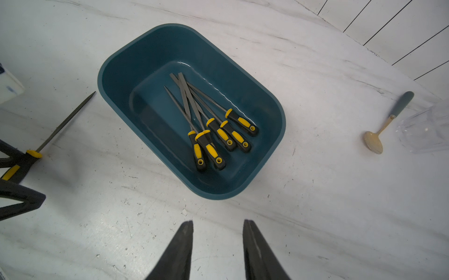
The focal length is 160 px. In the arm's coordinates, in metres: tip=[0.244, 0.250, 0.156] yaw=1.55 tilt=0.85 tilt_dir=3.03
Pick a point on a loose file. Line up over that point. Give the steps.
Loose file: pixel (65, 122)
Going straight down, the gripper lands at: (209, 217)
Offset right in the image ≈ -0.232 m
Offset up in the image ≈ 0.127 m
Image right, in the arm's axes = (cos(yaw), sin(yaw)) = (cos(1.55), sin(1.55)) = (0.021, 1.000)
Image up, in the arm's axes = (-sin(yaw), cos(yaw)) = (-1.000, 0.021)
Move = offset right × image right + offset up × image up = -0.232 × (0.021, 1.000) + 0.127 × (-1.000, 0.021) = (-0.132, -0.229) m
Target = tip + move = (0.244, 0.250) + (-0.132, -0.229) = (0.112, 0.021) m
Distance to move = √((-0.132)² + (-0.229)²) = 0.264 m
Lined up to begin with (within 0.02 m)? 0.264 ≥ 0.02, so no
